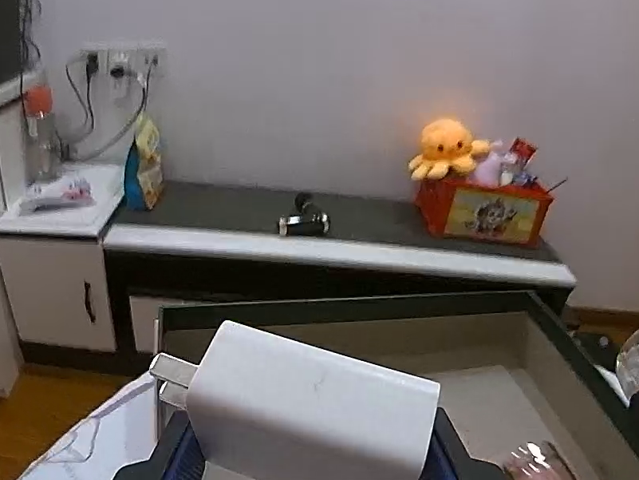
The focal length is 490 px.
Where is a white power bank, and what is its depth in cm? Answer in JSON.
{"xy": [300, 418], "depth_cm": 9.2}
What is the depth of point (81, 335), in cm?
119.3
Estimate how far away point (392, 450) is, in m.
0.089
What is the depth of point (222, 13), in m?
1.103
